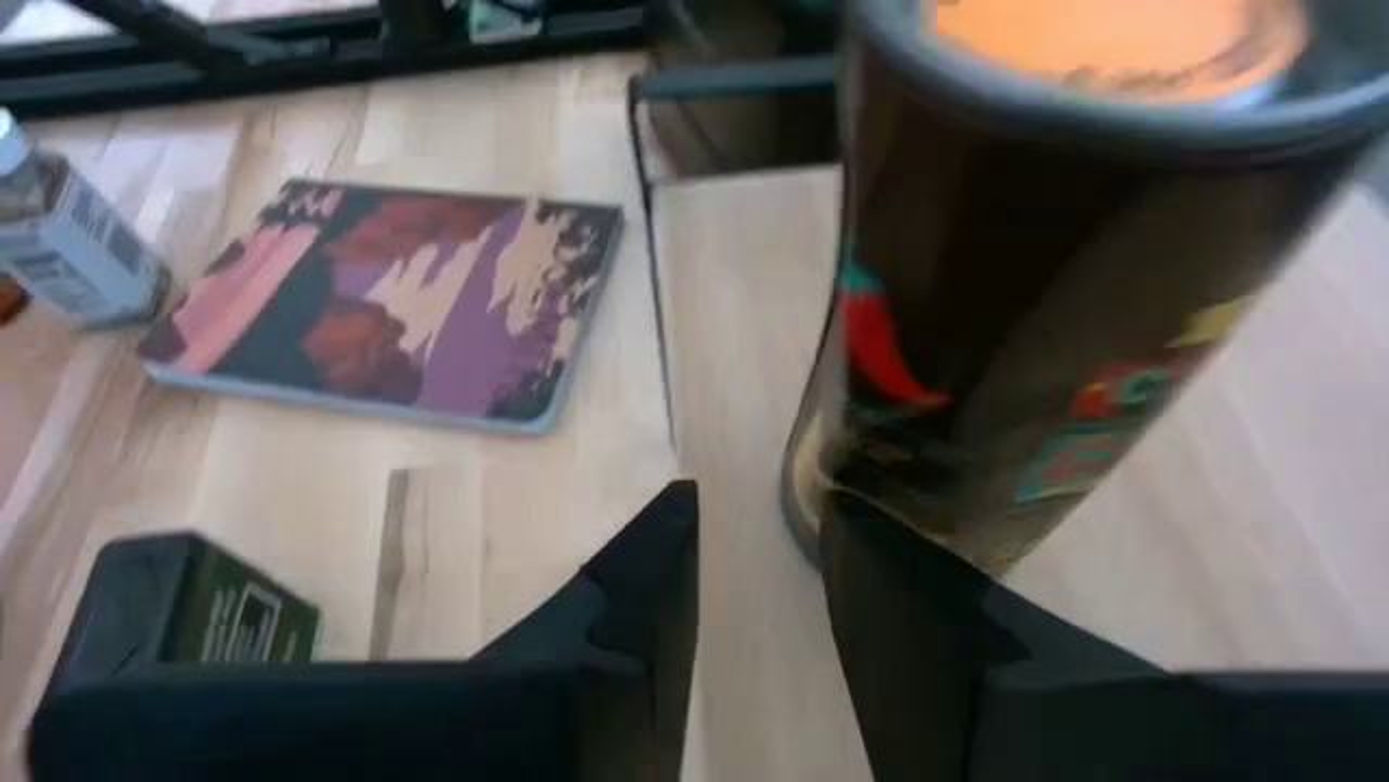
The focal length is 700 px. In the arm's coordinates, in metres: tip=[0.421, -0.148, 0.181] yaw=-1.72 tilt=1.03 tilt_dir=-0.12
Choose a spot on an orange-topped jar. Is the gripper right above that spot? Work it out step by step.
Orange-topped jar: pixel (1042, 259)
Spot straight below the gripper: (761, 598)
Offset right in the picture ~ 0.021 m
Offset up in the picture ~ -0.006 m, ignoring height (the point only appears above the landing spot because of the viewpoint)
Picture right, in the arm's axes = (cos(yaw), sin(yaw)) = (cos(-1.72), sin(-1.72)) = (-0.149, -0.989)
Picture up, in the arm's axes = (-sin(yaw), cos(yaw)) = (0.989, -0.149)
Move = offset right * picture right + offset up * picture up = 0.021 * (-0.149, -0.989) + (-0.006) * (0.989, -0.149) = (-0.009, -0.020) m
Target = tip + move = (0.421, -0.148) + (-0.009, -0.020) = (0.412, -0.168) m
Length of the move = sqrt((-0.009)**2 + (-0.020)**2) = 0.022 m
Lined up (within 0.02 m)? 0.022 >= 0.02, so no
